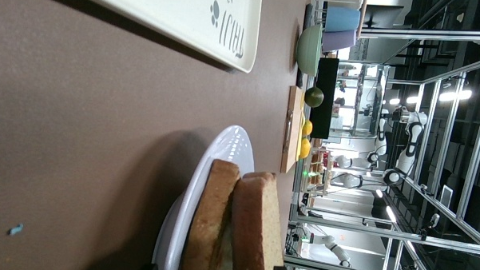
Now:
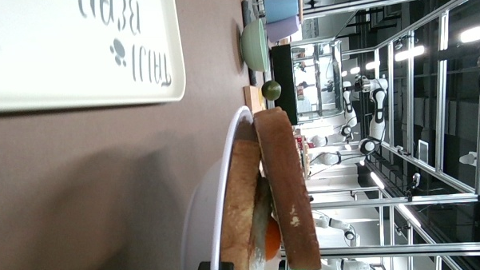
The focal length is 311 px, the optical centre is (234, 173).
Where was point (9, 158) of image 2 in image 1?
[133, 68]
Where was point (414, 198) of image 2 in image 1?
[427, 238]
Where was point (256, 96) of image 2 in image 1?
[299, 98]
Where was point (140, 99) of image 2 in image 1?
[223, 58]
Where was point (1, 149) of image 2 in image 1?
[130, 58]
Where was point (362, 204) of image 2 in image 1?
[372, 231]
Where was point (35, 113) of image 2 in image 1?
[154, 39]
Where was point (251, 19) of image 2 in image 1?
[310, 24]
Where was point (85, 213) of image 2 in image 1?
[165, 139]
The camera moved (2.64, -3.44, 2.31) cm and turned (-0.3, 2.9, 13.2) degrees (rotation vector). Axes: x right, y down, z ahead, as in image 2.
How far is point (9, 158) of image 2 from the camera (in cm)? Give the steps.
Match in image 1: (133, 68)
Lens distortion: small
Corrected for the turn = (133, 68) rotated by (0.3, -2.9, -13.2) degrees = (93, 92)
Parallax in x = 93 - 9 = 84 px
Pixels from centre = 93 - 234 = -141 px
Depth = (focal length * move right - pixels from centre * move ahead) / parallax = (311 * 2.64 - (-141) * 2.31) / 84 = (821.04 - (-325.71)) / 84 = 1146.75 / 84 = 13.7 cm
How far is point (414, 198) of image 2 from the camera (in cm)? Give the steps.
Match in image 1: (427, 238)
Lens distortion: small
Corrected for the turn = (427, 238) rotated by (0.3, -2.9, -13.2) degrees = (415, 192)
Parallax in y = 192 - 198 = -6 px, too small to triangulate
Depth ≈ 179.8 cm
